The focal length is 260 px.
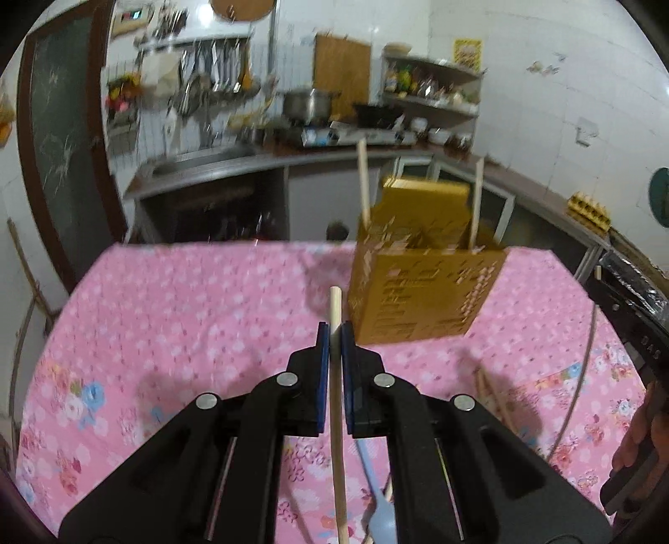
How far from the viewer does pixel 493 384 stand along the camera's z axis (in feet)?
0.778

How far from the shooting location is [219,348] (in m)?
0.256

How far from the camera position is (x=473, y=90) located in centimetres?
133.8

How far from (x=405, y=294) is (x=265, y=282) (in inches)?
7.76

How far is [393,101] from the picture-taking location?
5.218ft

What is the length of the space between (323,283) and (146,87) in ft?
3.982

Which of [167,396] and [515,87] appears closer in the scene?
[167,396]

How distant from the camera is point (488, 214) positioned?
1.166 m

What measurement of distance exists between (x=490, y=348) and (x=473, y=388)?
0.071 meters

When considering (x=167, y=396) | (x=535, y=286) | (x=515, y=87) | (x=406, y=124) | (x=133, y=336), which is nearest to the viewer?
(x=167, y=396)

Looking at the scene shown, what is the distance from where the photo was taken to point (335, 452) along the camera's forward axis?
0.096 metres

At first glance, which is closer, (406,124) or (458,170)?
(458,170)

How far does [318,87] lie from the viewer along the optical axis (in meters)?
1.290

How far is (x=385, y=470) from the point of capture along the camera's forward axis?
17.0 cm

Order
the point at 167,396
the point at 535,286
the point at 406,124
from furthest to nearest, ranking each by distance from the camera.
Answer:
the point at 406,124 > the point at 535,286 > the point at 167,396

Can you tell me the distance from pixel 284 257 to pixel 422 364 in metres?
0.253

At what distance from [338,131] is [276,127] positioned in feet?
1.158

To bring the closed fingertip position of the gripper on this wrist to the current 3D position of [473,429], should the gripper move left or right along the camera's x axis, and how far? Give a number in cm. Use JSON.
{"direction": "right", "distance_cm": 3.5}

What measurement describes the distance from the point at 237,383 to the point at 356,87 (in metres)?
1.770

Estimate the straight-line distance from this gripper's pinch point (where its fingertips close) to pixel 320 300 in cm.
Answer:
20.0

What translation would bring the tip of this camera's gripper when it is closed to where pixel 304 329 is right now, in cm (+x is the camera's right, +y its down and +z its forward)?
(-3.4, 3.7, 16.0)

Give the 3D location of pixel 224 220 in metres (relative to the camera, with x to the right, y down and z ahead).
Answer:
(-0.538, -0.226, 1.170)

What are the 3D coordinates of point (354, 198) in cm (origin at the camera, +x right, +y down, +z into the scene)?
(10.2, -34.5, 128.8)

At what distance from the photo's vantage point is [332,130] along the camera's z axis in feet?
3.369

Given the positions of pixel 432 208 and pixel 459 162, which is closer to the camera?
pixel 432 208

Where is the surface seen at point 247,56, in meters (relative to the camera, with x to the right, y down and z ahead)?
(-0.450, -1.085, 0.948)

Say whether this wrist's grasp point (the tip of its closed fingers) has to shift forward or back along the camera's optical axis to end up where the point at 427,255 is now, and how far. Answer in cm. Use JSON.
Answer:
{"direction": "forward", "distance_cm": 8.0}
